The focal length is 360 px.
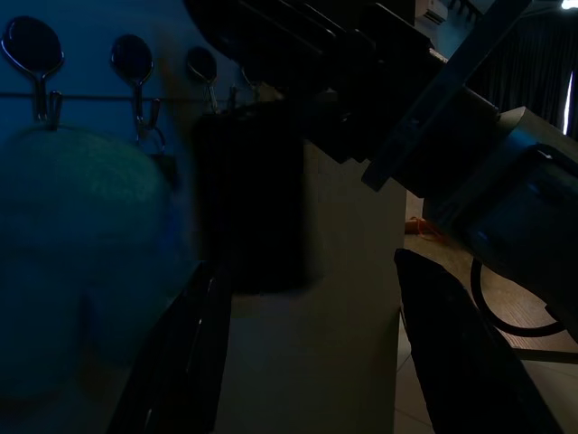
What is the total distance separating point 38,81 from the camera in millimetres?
133

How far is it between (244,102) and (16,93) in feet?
0.379

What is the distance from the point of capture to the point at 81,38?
0.144 meters

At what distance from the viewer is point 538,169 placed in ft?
0.367

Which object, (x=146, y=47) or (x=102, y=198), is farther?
(x=146, y=47)

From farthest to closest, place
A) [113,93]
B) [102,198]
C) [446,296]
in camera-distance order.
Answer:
[113,93] > [102,198] > [446,296]

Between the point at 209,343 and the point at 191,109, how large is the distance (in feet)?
0.467

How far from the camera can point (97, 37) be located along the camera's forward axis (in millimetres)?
148

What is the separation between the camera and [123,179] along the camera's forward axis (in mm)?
122

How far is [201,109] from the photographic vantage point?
19.4 cm

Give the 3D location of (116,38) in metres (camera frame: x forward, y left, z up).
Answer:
(0.154, 0.074, 0.078)

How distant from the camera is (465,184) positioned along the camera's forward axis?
0.128 meters

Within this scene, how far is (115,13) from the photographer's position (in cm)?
15.3

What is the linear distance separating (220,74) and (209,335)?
163mm

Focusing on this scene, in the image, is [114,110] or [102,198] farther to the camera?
[114,110]

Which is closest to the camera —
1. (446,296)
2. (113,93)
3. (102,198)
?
(446,296)

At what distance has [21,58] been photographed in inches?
5.05

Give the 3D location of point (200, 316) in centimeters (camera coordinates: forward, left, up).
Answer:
(7.7, 1.9, -2.1)

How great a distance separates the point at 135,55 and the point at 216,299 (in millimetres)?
128

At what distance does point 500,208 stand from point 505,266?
0.076ft

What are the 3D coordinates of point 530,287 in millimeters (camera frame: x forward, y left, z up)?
(131, -88, -25)

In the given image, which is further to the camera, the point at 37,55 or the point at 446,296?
the point at 37,55

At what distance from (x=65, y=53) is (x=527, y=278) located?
7.60 inches
